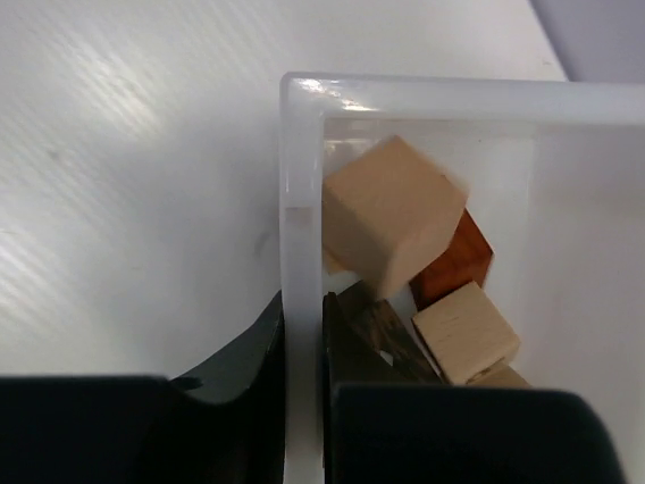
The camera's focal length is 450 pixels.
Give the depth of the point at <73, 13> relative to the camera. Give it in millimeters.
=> 148
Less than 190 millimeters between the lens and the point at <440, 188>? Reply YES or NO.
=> YES
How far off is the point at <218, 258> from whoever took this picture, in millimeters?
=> 177
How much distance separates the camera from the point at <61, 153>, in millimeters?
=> 155
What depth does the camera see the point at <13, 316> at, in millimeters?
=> 159
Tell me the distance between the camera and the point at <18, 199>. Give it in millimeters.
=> 153
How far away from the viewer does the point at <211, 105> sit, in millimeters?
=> 166
